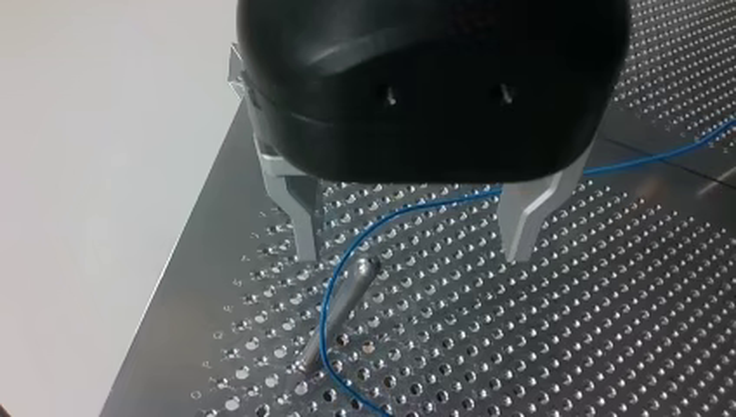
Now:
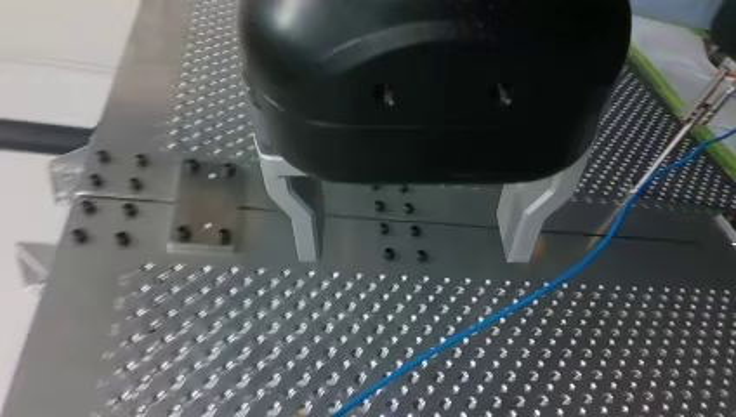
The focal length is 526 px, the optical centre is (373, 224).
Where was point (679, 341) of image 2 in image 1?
out of view
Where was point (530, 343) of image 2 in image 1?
[608, 239]
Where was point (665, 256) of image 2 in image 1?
out of view
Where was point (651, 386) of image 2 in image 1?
[703, 307]
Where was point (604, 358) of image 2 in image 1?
[670, 272]
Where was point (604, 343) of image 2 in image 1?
[675, 261]
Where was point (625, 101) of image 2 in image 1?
out of view
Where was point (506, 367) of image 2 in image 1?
[580, 248]
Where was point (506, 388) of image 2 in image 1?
[575, 263]
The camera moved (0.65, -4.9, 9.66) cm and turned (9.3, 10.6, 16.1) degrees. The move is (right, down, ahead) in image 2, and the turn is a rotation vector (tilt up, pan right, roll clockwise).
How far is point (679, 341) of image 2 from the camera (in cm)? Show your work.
Match in image 1: out of view, so can't triangulate
Depth: about 48.1 cm
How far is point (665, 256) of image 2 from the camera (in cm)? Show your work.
Match in image 1: out of view, so can't triangulate
Depth: about 56.7 cm
